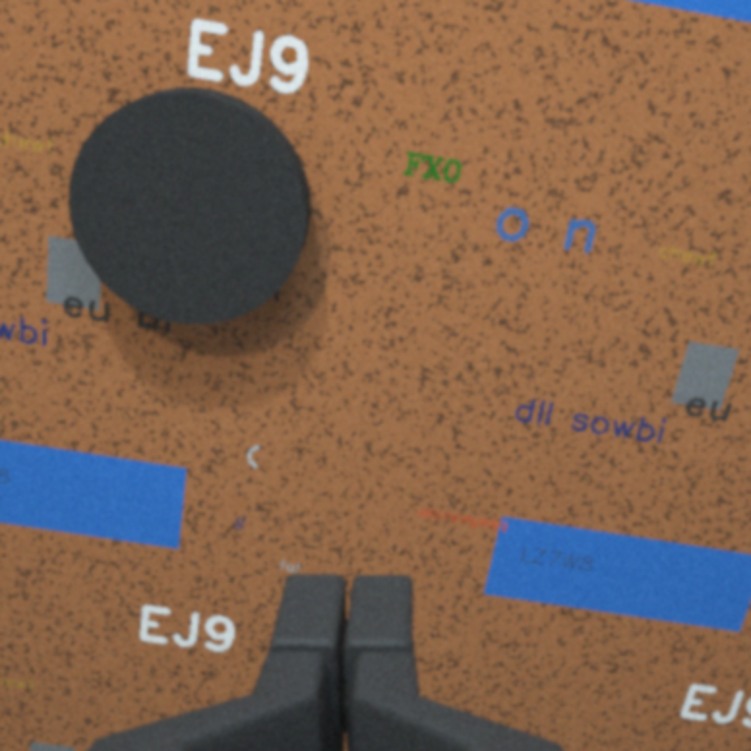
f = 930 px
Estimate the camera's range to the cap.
22.1 cm
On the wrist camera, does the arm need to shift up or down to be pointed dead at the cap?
up
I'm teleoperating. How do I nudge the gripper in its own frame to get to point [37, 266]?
8.9 cm to the left; 2.3 cm up; 11.9 cm forward
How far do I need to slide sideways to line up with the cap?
4.5 cm to the left
